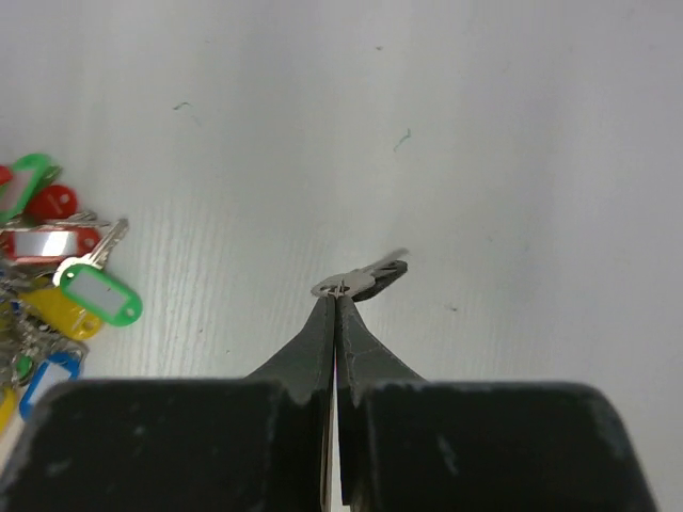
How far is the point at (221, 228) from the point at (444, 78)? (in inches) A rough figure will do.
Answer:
7 inches
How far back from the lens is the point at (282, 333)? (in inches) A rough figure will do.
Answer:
10 inches
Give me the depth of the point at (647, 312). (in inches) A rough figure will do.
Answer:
11 inches
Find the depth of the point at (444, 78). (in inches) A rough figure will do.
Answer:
10 inches
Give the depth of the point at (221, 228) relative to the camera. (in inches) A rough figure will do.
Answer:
10 inches
